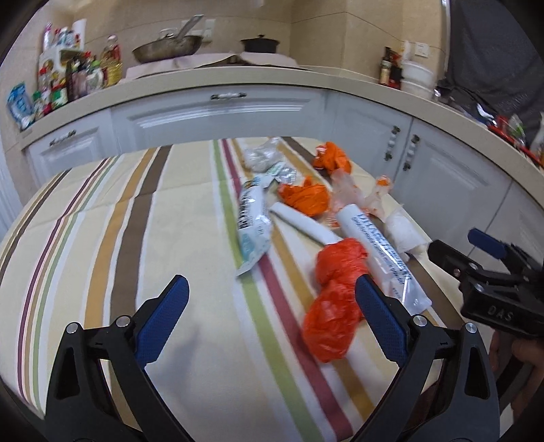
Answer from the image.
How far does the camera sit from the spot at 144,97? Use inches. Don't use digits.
Nineteen inches
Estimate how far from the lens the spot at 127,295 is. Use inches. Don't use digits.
Six inches
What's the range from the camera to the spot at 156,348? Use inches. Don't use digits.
Three inches
